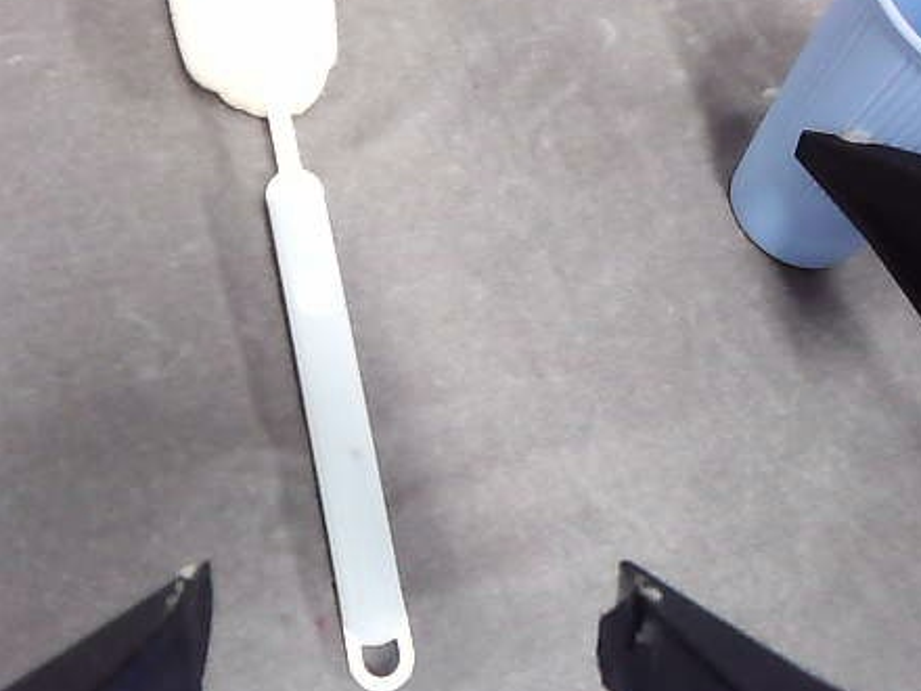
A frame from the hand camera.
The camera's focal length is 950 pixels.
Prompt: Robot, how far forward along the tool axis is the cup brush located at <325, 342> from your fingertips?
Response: About 18 cm.

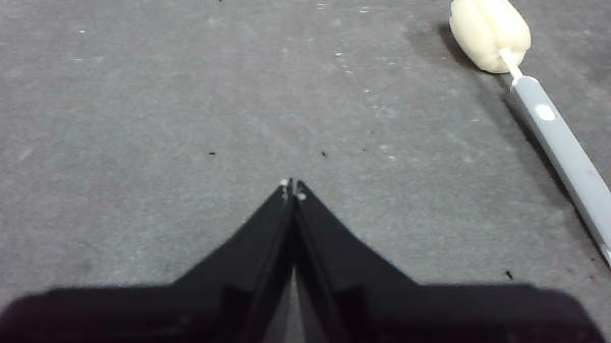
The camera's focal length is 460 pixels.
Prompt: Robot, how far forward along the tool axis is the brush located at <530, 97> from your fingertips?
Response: About 20 cm.

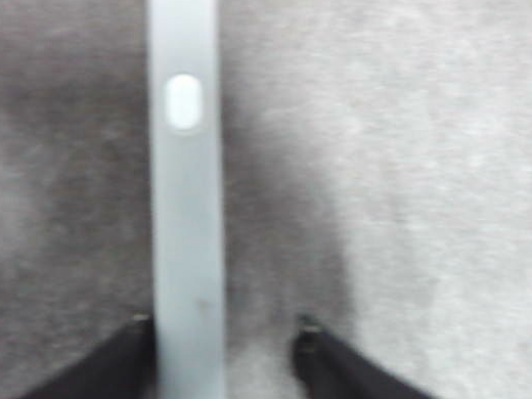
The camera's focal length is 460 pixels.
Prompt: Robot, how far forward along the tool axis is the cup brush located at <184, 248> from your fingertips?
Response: About 1 cm.

